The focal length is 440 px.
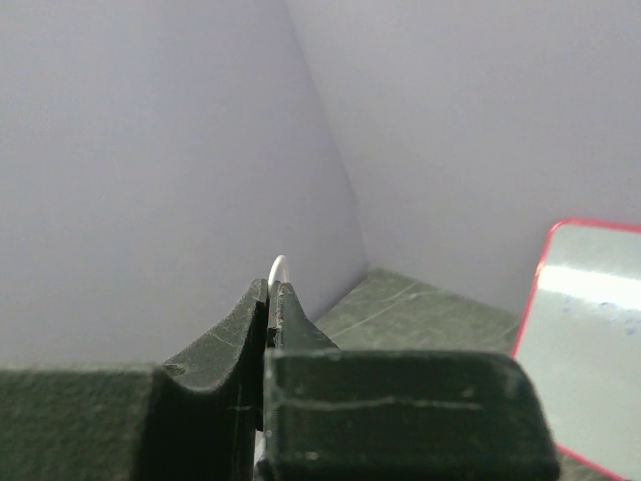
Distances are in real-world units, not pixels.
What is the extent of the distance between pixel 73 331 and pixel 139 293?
0.11 meters

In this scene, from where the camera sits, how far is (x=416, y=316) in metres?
0.87

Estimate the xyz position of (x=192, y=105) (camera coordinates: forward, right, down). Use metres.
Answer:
(0.695, -0.209, -0.220)

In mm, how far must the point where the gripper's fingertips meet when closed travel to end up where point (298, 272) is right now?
772

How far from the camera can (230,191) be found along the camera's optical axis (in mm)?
773

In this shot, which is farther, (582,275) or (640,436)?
(582,275)

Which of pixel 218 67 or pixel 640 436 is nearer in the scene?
pixel 640 436

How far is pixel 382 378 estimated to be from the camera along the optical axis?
3.3 cm

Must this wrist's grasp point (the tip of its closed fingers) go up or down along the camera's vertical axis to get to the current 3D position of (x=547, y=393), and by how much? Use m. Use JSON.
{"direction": "down", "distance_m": 0.186}

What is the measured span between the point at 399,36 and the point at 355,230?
456 mm

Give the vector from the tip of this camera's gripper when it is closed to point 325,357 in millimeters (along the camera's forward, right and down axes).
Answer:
(-115, 17, -9)

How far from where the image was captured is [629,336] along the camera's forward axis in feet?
1.81

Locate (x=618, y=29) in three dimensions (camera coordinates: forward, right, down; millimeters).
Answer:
(463, 305, -217)

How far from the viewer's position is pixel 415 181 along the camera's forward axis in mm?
805

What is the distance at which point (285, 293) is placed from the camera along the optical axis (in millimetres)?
129

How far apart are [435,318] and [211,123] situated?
54.5 cm

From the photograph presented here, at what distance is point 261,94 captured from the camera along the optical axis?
77.5 cm

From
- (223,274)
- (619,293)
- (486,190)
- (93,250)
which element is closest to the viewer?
(619,293)

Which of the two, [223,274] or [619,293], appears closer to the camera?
[619,293]

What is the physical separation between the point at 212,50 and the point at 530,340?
65.7cm

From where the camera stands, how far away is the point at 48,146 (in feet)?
1.87

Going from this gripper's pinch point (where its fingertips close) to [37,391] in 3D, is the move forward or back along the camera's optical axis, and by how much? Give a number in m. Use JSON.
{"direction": "back", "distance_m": 0.118}

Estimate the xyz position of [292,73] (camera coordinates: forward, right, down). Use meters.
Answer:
(0.810, -0.053, -0.312)

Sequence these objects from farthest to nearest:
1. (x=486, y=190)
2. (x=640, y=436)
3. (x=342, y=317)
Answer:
(x=342, y=317) → (x=486, y=190) → (x=640, y=436)

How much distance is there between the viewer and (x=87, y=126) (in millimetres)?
599

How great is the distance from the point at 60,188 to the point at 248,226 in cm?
32.7

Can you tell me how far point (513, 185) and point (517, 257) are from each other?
13.1 centimetres
